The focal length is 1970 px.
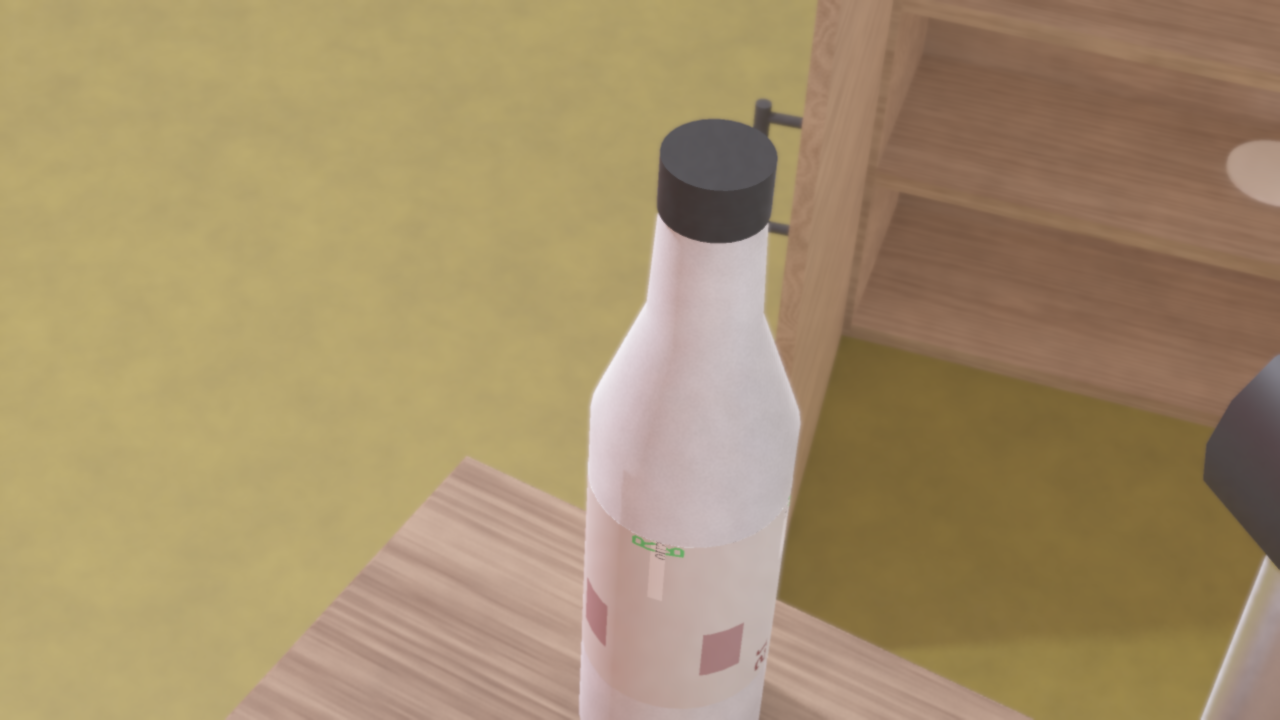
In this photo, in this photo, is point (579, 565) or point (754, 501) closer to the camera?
point (754, 501)

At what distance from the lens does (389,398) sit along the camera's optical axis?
1.809m

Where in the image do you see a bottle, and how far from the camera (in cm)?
(691,453), 53.4 cm

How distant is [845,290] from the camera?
5.965 ft

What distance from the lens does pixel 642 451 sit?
0.538 meters

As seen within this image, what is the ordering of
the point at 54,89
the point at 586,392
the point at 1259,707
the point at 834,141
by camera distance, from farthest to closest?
the point at 54,89 → the point at 586,392 → the point at 834,141 → the point at 1259,707

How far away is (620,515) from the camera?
0.557 meters

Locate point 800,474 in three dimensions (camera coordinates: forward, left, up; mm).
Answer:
(1724, -141, -100)

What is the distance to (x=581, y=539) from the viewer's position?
70.8 centimetres

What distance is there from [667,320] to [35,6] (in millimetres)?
1903

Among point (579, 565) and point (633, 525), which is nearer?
point (633, 525)

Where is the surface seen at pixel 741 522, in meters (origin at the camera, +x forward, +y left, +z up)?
(0.552, -0.029, -0.046)

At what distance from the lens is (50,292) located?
189.4cm

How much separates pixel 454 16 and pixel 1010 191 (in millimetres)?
792

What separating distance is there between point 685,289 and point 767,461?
0.202 ft

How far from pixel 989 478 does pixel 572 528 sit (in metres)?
1.111

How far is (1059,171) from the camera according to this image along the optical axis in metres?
1.773

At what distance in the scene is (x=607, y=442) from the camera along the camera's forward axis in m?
0.547
